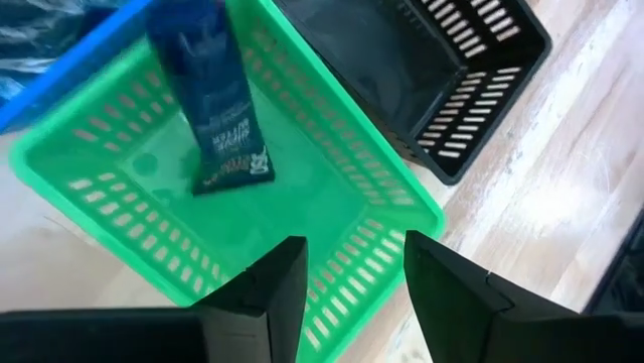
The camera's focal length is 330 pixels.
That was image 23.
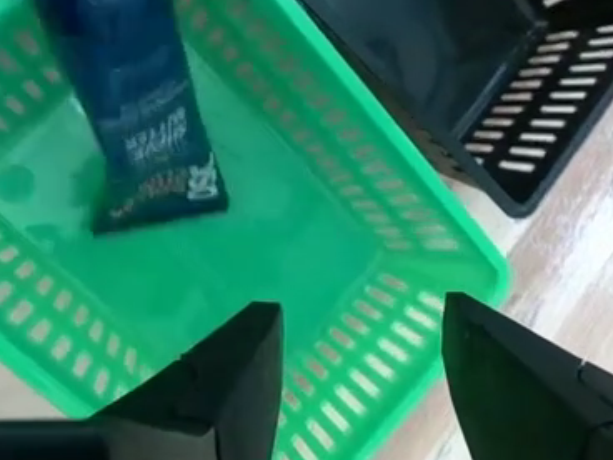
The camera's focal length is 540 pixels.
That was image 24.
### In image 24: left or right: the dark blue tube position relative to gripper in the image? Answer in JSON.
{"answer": "left"}

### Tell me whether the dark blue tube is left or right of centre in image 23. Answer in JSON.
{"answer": "left"}

